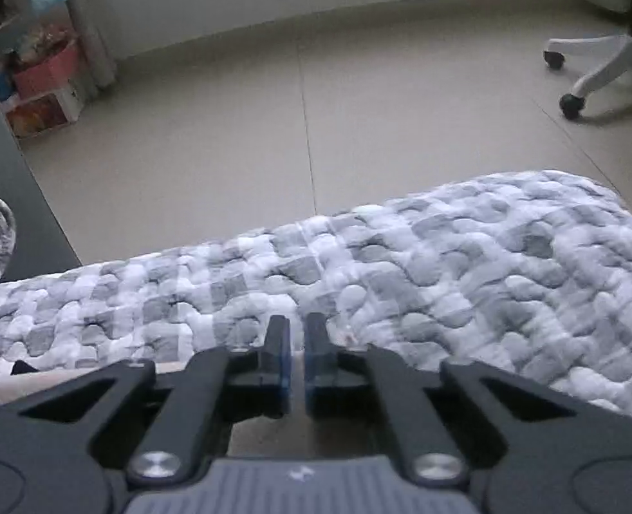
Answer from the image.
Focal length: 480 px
The point at (150, 85) is at a depth of 1.66m.
Comparing the point at (126, 27) and the point at (455, 137), the more distant object is the point at (126, 27).
Measured from the camera, the point at (147, 55) sits behind the point at (31, 261) by 1.20m.
In the real scene, the point at (150, 85) and the point at (280, 118) are separated by 0.71m, point to point.
Seen from the camera, the point at (324, 134) lies at a depth of 1.16m.
Seen from the camera, the point at (280, 118) lies at a depth of 1.26m.
Straight-line distance, the point at (324, 134) to the point at (31, 261): 0.79m.
